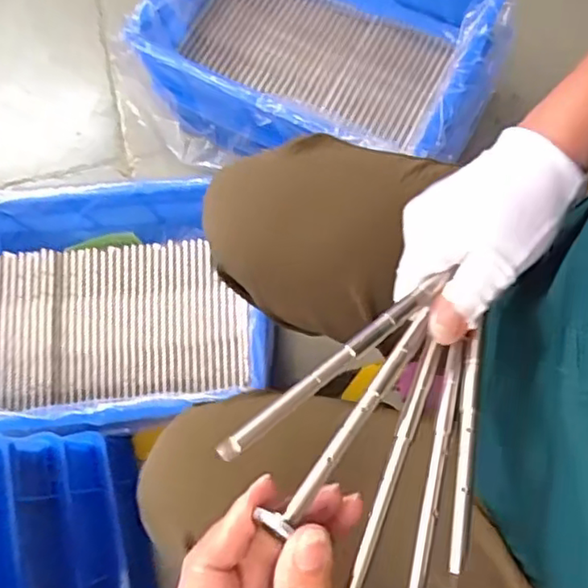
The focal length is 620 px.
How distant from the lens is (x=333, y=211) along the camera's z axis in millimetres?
443

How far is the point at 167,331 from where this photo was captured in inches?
33.27

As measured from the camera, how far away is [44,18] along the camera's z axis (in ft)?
3.513

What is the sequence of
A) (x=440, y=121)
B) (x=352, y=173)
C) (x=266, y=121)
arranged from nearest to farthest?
(x=352, y=173) → (x=440, y=121) → (x=266, y=121)

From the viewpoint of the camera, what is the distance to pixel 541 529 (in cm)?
26.2

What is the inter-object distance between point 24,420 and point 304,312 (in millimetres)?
449

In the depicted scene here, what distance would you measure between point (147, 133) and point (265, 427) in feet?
2.503

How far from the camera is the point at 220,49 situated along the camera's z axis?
837mm

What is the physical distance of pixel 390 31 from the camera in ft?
2.737

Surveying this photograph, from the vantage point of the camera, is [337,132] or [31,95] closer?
[337,132]

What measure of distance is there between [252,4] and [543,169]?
677mm

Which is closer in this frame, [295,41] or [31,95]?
[295,41]

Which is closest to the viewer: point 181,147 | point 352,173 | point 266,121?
point 352,173

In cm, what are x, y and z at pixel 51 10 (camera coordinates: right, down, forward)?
(-39.3, -46.9, 107.1)

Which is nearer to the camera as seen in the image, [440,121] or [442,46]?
[440,121]

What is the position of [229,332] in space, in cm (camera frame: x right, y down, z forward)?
(-8.0, 4.9, 83.0)

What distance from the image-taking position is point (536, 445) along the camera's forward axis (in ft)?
0.938

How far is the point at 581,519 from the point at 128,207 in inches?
29.86

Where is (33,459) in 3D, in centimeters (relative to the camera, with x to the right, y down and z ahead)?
(-24.7, 15.9, 64.1)

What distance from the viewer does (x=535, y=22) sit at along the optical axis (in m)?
1.072

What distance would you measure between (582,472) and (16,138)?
39.49 inches

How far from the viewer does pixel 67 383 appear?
833 millimetres

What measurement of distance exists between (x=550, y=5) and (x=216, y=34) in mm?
654
